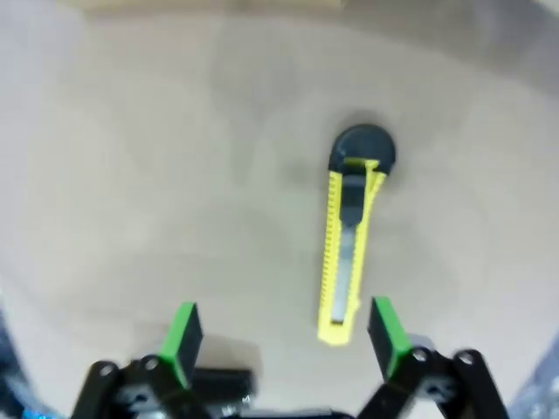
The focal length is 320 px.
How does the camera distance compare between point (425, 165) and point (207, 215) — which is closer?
point (425, 165)

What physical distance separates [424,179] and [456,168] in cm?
2.3

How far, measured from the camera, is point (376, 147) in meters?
0.167

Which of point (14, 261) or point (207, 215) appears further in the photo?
point (14, 261)

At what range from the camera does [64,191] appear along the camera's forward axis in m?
0.204

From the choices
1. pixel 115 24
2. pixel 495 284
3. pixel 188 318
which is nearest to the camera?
pixel 188 318

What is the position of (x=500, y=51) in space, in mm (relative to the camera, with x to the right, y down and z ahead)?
(141, -105, 146)

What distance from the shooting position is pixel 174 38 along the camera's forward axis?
0.165m

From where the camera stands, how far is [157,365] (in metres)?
0.091

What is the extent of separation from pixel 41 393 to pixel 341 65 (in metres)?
0.520

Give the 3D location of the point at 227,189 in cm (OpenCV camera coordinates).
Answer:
(-3.2, -1.6, 19.2)

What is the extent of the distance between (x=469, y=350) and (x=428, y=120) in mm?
132

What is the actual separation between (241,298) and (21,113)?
235 millimetres

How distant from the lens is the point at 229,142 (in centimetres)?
18.3

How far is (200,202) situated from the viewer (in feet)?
0.642

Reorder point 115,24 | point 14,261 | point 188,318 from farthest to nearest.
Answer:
1. point 14,261
2. point 115,24
3. point 188,318

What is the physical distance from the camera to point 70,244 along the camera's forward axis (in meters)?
0.217

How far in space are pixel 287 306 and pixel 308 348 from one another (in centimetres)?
4.2

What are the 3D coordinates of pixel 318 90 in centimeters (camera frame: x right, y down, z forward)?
(2.2, -7.1, 16.9)

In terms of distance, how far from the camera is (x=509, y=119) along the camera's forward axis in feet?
0.523

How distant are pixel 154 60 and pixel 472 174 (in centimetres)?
21.2

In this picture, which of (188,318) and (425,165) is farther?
(425,165)

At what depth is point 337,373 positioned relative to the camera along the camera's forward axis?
22.9 centimetres
